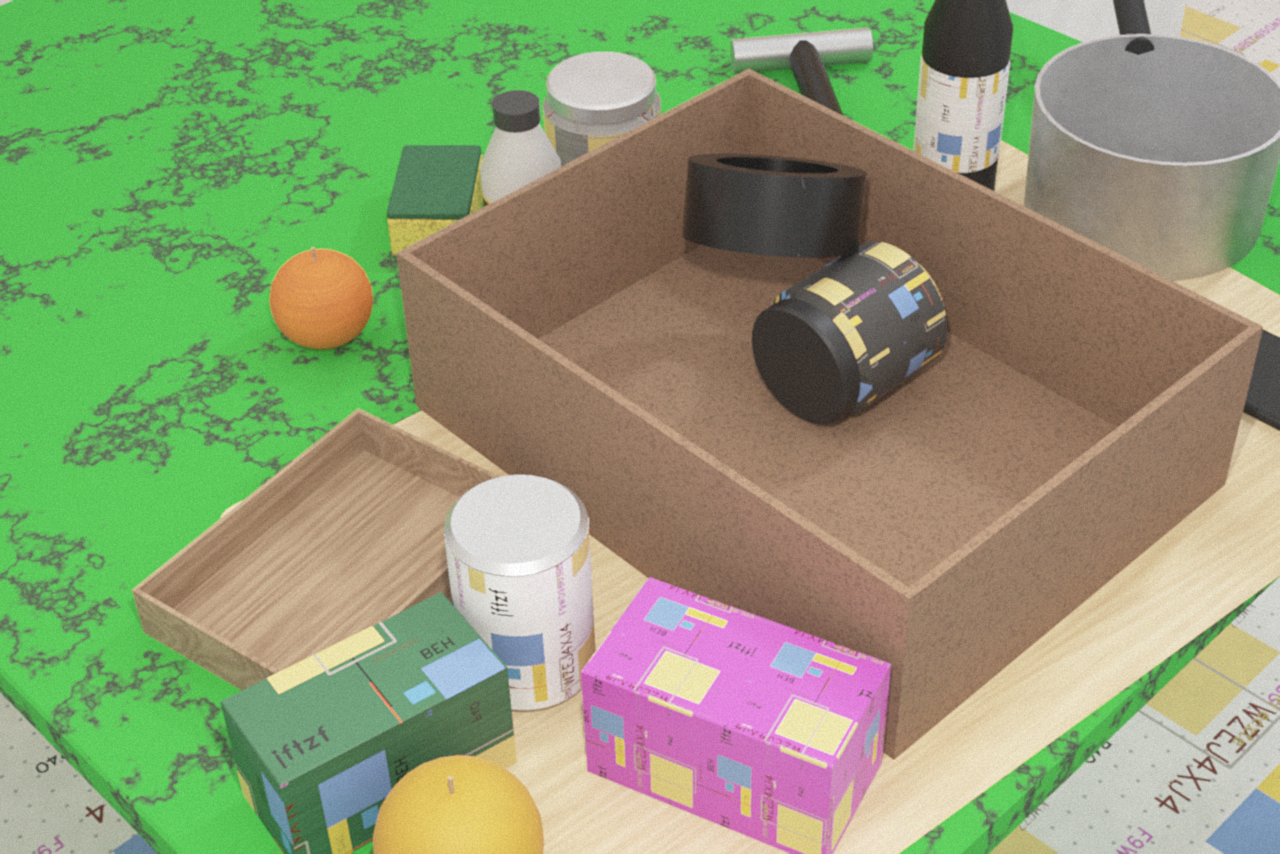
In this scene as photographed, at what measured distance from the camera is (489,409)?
44.92 inches

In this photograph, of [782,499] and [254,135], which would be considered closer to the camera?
[782,499]

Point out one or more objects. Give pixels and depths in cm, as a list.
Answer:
- tray [312, 554]: 111.0 cm
- sponge [432, 191]: 133.2 cm

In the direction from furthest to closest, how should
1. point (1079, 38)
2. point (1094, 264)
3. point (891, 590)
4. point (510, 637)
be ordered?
1. point (1079, 38)
2. point (1094, 264)
3. point (510, 637)
4. point (891, 590)

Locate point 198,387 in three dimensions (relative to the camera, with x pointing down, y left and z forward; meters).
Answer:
(-0.026, 0.286, 1.234)

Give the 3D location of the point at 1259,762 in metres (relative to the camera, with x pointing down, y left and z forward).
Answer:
(0.325, -0.600, 1.848)

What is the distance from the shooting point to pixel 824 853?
0.932 metres

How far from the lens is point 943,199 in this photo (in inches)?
47.17

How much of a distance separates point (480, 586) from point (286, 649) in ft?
0.508

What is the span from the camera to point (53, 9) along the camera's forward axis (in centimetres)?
162.2

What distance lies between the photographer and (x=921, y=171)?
1201 millimetres

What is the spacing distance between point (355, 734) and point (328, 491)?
0.265 metres

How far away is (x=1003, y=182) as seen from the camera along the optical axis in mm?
1390

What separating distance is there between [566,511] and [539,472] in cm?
15.7

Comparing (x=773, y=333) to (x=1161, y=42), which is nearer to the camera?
(x=773, y=333)

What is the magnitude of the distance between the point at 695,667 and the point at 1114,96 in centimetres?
65.8

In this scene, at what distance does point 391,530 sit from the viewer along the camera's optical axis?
1124mm

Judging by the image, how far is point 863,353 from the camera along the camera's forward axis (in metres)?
1.136
